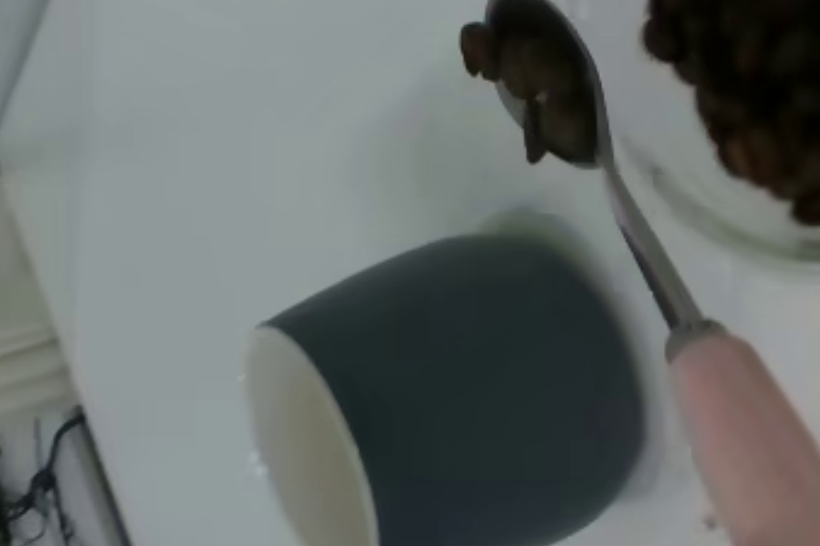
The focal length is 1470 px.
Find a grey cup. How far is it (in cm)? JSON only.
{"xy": [483, 396], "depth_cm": 37.7}
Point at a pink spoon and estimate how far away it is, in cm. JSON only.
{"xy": [789, 486], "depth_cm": 12.2}
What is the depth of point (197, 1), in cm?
60.4
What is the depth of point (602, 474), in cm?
39.5
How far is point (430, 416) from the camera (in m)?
0.372
